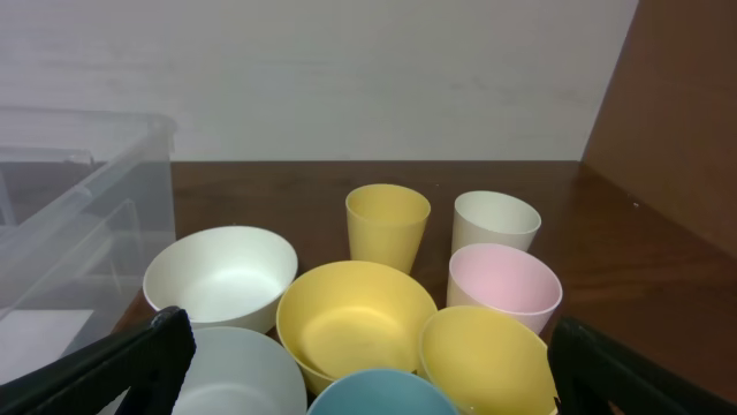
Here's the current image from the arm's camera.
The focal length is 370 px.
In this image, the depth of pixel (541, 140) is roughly 67.7 centimetres.
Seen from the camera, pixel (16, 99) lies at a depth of 51.0 centimetres.
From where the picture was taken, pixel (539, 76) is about 61.8 centimetres away.
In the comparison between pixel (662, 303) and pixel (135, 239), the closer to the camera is pixel (135, 239).
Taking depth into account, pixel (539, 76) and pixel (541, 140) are 11.6 centimetres apart.
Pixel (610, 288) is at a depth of 39.1 centimetres.
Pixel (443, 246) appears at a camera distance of 44.0 centimetres.
